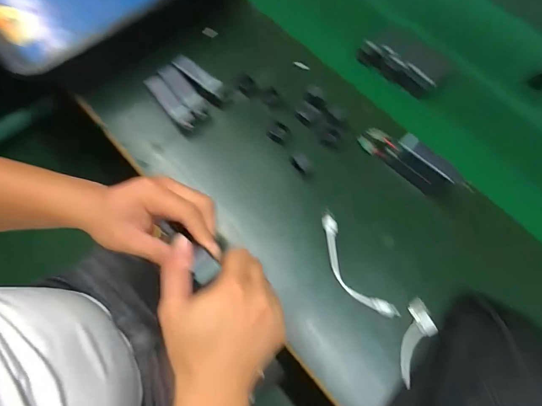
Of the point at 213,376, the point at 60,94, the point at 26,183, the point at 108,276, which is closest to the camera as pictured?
the point at 213,376

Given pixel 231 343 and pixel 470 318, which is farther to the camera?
pixel 470 318

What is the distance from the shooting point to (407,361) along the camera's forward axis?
349 millimetres

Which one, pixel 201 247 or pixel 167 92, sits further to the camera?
pixel 167 92

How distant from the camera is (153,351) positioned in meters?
0.428

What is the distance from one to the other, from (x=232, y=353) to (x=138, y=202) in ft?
0.512

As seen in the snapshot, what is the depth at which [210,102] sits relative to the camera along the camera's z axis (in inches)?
17.58

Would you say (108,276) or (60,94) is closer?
(108,276)

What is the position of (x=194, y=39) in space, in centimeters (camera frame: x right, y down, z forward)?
(-12.8, -27.4, 51.0)

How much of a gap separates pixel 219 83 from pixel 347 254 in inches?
12.59

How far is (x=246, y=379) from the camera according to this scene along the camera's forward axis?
25.3 cm

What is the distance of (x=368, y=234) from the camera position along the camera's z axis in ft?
1.487

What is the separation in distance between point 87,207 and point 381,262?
1.280 feet

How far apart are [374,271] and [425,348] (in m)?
0.129

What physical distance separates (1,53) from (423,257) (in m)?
1.130

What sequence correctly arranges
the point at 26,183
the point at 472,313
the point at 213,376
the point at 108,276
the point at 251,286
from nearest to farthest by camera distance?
the point at 213,376 → the point at 251,286 → the point at 26,183 → the point at 472,313 → the point at 108,276

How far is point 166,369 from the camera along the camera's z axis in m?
0.423

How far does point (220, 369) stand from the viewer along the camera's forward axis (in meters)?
0.245

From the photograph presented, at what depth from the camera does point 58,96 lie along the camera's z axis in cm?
95.3

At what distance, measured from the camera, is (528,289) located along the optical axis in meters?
0.419

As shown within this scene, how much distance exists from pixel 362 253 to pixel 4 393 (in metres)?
0.423

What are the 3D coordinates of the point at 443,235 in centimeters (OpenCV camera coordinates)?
(24.1, 4.5, 42.6)

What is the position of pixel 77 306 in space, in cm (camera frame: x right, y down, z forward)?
(-24.6, 13.1, 39.6)
